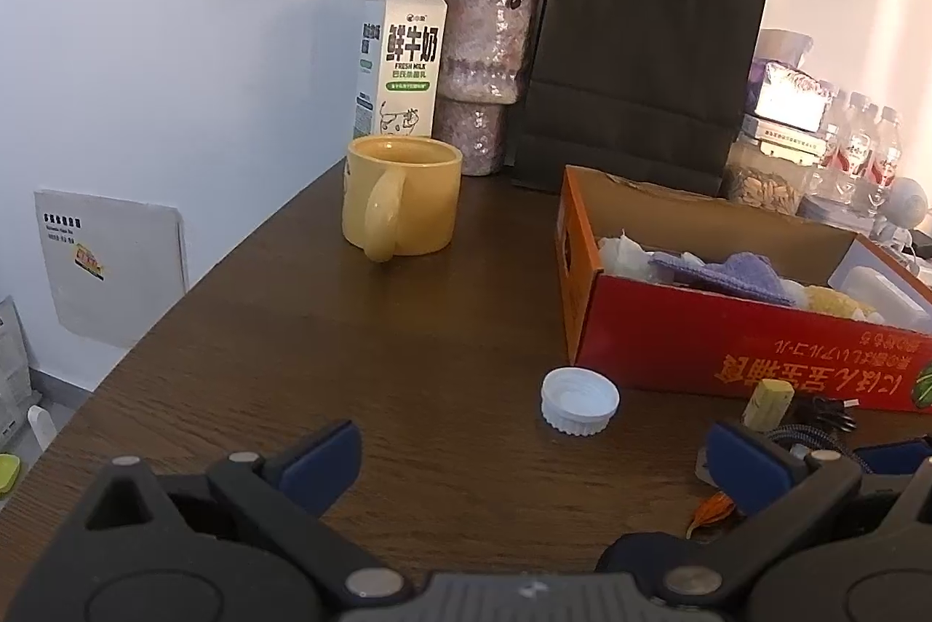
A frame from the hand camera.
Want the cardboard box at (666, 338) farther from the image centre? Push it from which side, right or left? left
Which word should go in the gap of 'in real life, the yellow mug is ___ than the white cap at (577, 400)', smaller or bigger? bigger
